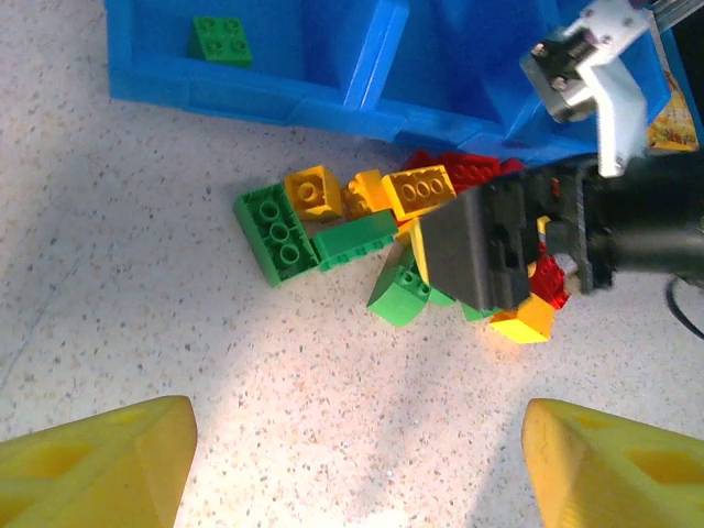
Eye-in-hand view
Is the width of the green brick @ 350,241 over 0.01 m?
Yep
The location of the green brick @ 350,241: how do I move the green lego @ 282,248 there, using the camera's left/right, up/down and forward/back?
Right 0.045 m, up 0.005 m, forward 0.011 m
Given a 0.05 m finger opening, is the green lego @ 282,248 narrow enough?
Yep
